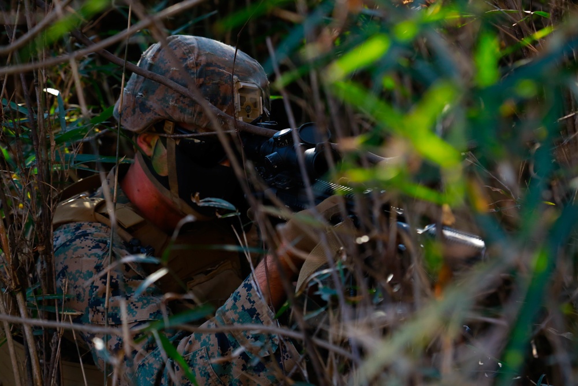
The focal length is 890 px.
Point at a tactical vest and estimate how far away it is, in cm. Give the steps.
Location: (181, 254)
Endpoints: (63, 195), (241, 280)
Size in the image = √((241 - 63)² + (280 - 195)²) = 197 px
Physical size ≈ 39.8 cm
Distance = focal length × physical size / size in the image = 890 × 39.8 / 197 = 179.8 cm
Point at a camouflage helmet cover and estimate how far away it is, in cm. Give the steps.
Location: (196, 70)
Endpoints: (116, 103), (258, 63)
Size in the image = √((258 - 116)² + (103 - 63)²) = 148 px
Physical size ≈ 28.5 cm
Distance = focal length × physical size / size in the image = 890 × 28.5 / 148 = 171.4 cm
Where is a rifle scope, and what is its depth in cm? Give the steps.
Location: (286, 155)
Endpoints: (248, 157), (336, 151)
Size in the image = √((336 - 248)² + (157 - 151)²) = 88 px
Physical size ≈ 14.3 cm
Distance = focal length × physical size / size in the image = 890 × 14.3 / 88 = 144.6 cm
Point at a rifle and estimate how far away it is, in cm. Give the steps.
Location: (311, 174)
Endpoints: (242, 138), (483, 254)
Size in the image = √((483 - 242)² + (254 - 138)²) = 267 px
Physical size ≈ 42.8 cm
Distance = focal length × physical size / size in the image = 890 × 42.8 / 267 = 142.7 cm
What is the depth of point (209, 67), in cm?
170.2
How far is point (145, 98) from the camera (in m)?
1.727
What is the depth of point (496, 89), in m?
0.922
